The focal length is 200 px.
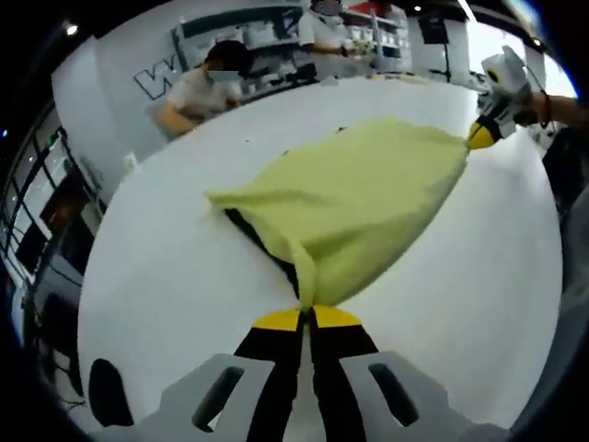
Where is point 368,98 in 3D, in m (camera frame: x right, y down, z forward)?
(0.229, -0.408, 0.526)

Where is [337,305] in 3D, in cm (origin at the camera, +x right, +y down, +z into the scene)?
(2.6, 5.7, 12.6)

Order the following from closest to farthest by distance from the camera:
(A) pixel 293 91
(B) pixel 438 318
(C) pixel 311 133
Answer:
(B) pixel 438 318, (C) pixel 311 133, (A) pixel 293 91

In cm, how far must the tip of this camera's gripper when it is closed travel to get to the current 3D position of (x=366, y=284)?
5.3

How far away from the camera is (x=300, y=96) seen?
0.72 metres

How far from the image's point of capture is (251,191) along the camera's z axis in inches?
8.60

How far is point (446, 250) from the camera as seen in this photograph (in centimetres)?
13.3

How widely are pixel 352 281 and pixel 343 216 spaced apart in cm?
5.7

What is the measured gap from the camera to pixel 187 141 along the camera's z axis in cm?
60.8

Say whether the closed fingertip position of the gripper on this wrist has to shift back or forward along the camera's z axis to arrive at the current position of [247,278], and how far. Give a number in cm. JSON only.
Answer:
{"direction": "forward", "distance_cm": 3.5}

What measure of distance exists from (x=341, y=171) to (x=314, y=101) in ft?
1.66

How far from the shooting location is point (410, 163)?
211 millimetres

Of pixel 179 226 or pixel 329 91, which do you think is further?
pixel 329 91

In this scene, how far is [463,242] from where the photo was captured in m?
0.13

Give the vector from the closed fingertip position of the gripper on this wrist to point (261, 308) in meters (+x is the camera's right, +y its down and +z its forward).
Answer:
(-0.026, 0.015, 0.014)

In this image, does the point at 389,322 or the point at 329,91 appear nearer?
the point at 389,322

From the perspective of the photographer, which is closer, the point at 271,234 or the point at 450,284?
the point at 450,284

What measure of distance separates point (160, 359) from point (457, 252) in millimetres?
281

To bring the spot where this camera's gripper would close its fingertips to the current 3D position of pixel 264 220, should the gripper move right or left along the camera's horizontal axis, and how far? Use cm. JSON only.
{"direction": "left", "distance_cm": 3.0}

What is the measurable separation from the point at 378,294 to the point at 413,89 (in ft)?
3.22

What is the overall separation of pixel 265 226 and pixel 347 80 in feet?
4.15

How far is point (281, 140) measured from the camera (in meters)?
0.36

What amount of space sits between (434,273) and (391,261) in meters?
0.04

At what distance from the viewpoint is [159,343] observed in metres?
0.12

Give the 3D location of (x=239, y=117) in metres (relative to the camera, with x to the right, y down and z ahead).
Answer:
(-0.226, -0.399, 0.645)

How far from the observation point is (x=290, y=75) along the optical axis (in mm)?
1963

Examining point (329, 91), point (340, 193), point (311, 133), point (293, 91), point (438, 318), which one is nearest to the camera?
point (438, 318)
